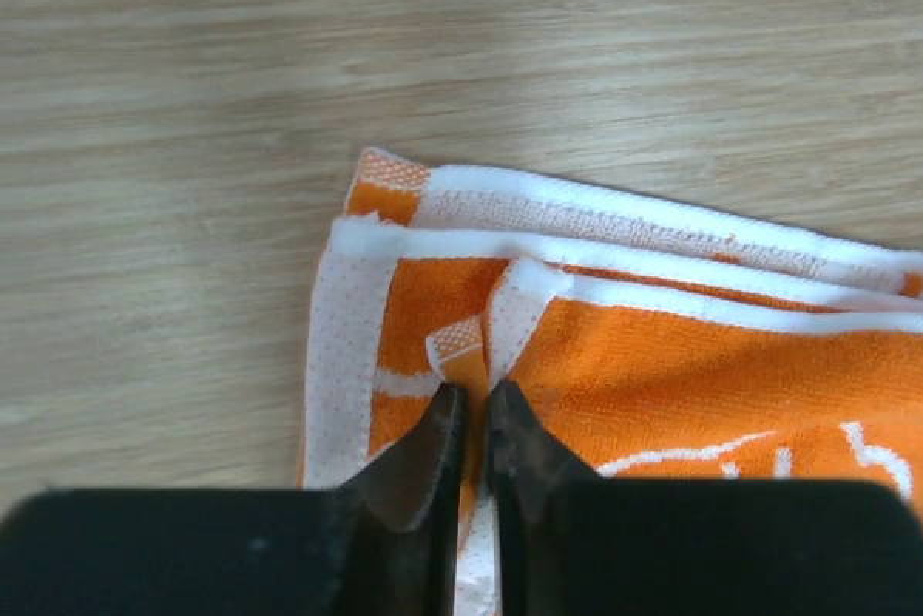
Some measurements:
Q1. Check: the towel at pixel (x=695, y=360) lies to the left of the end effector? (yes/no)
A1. No

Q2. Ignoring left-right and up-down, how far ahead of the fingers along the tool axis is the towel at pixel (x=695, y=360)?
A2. 0.9 cm forward.

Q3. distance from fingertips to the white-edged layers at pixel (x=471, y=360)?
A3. 1.1 cm, roughly.

